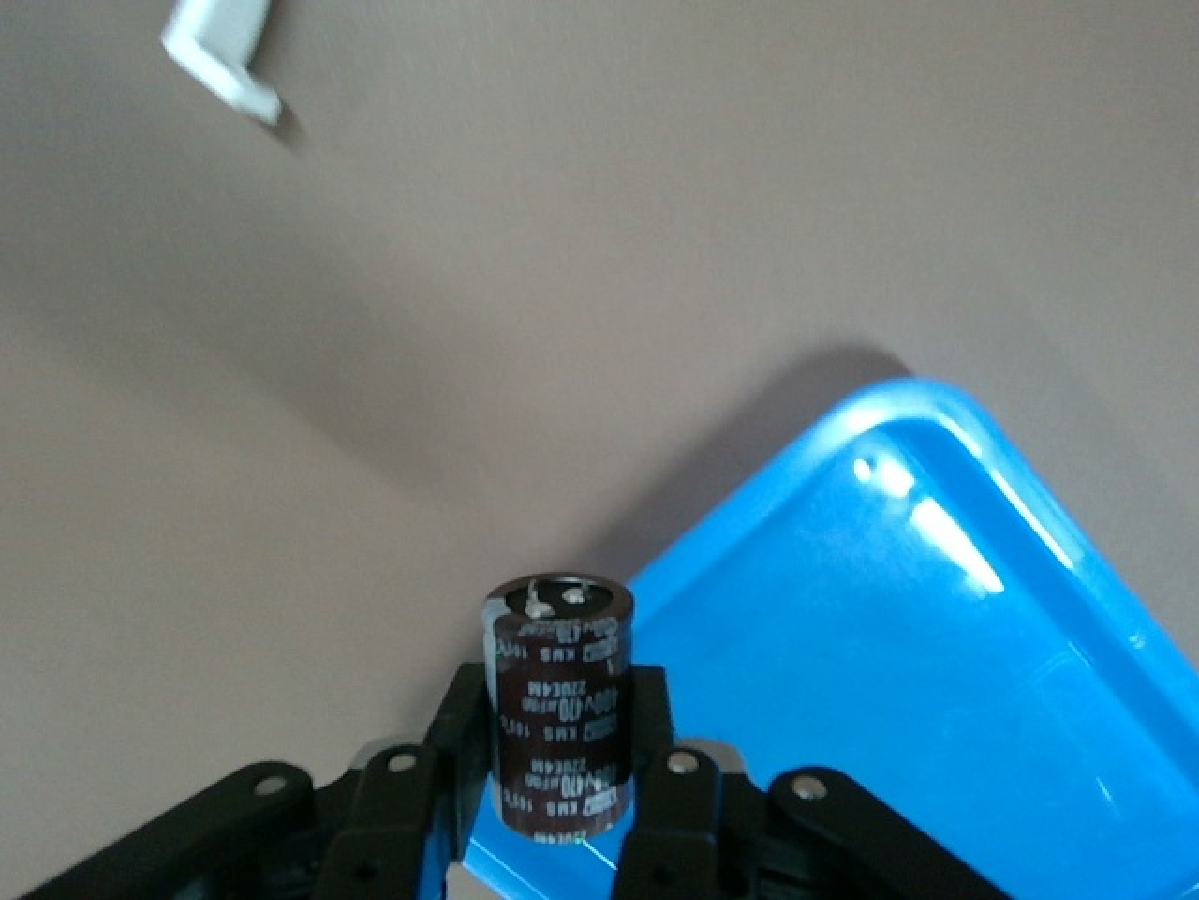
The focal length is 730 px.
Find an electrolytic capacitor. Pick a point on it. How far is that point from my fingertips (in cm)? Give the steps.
Where the fingertips would meet: pixel (559, 732), depth ≈ 16.4 cm
Electrolytic capacitor: pixel (561, 704), depth ≈ 13.4 cm
Ahead = object depth - fingertip depth = 13.4 - 16.4 = -3.0 cm
Right of the fingertips ≈ 0.2 cm
Down from the fingertips ≈ -1.7 cm
Total distance = √(ahead² + right² + down²) = √((-3.0)² + 0.2² + (-1.7)²) = 3.5 cm
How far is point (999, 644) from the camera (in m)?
0.29
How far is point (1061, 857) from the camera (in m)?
0.32
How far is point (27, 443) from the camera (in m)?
0.27
